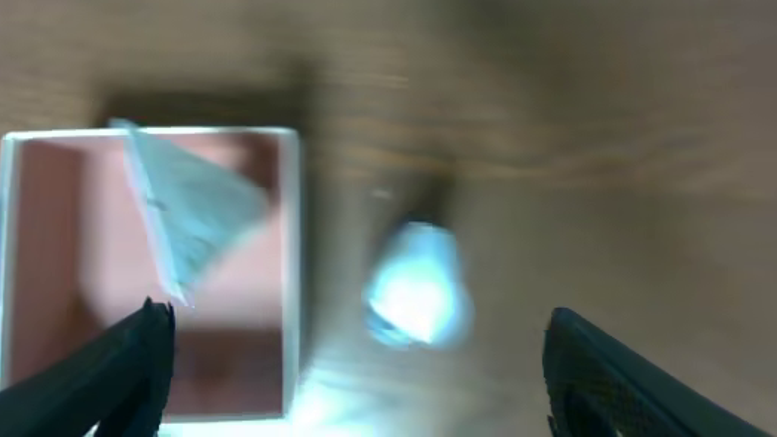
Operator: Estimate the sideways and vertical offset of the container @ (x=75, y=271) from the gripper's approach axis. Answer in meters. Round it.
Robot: 0.23 m to the left, 0.17 m down
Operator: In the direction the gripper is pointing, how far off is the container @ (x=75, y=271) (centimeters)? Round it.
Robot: 25 cm
